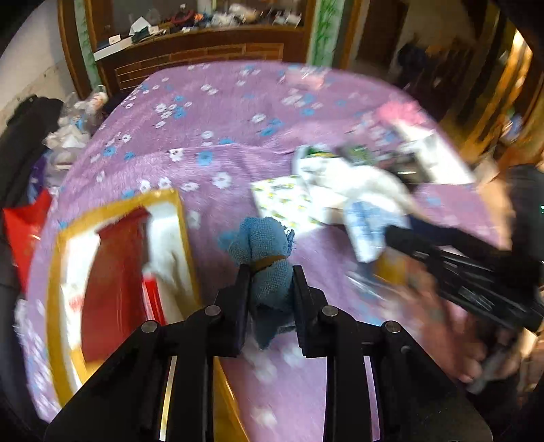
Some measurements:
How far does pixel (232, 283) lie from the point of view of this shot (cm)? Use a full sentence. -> Pixel (232, 283) appears at a camera distance of 19.0 cm.
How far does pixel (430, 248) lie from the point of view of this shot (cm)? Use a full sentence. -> Pixel (430, 248) appears at a camera distance of 11.2 cm.
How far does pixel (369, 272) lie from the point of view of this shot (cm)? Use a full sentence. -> Pixel (369, 272) appears at a camera distance of 19.7 cm.
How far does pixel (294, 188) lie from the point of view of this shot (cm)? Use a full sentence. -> Pixel (294, 188) appears at a camera distance of 22.5 cm.
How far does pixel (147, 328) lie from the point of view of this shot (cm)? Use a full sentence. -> Pixel (147, 328) appears at a camera distance of 6.3 cm.
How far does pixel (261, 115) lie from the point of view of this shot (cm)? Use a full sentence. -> Pixel (261, 115) appears at a camera distance of 33.5 cm.
